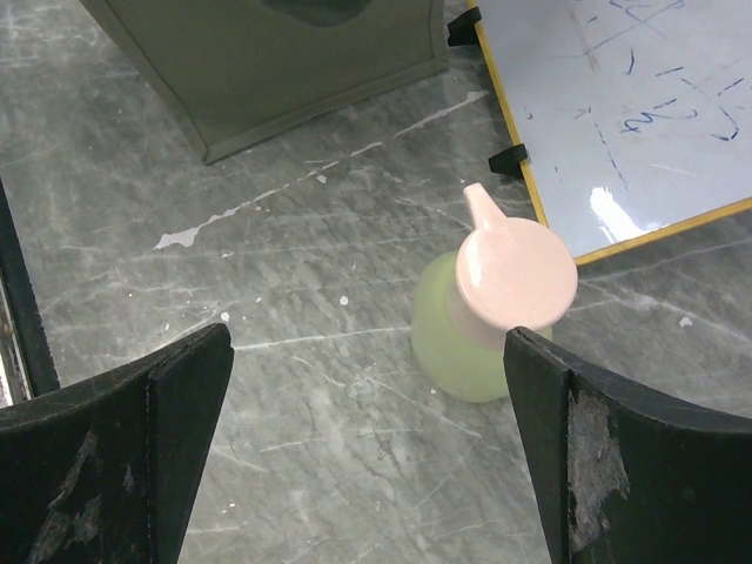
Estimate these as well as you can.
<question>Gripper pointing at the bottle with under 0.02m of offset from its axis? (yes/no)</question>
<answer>no</answer>
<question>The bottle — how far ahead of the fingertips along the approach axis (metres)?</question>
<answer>0.032m</answer>
